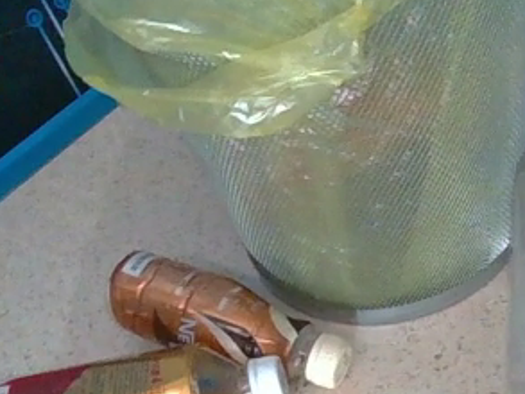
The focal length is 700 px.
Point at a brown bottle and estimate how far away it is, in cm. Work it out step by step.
Position in the image: (172, 301)
Edges: (109, 284), (350, 359)
Size in pixels = sqrt((350 - 109)^2 + (359 - 284)^2) = 252 px
Real size ≈ 16.5 cm
Depth = focal length * real size / size in pixels = 700 * 16.5 / 252 = 45.8 cm
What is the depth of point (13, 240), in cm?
61.8
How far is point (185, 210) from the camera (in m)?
0.594
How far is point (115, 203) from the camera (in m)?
0.622
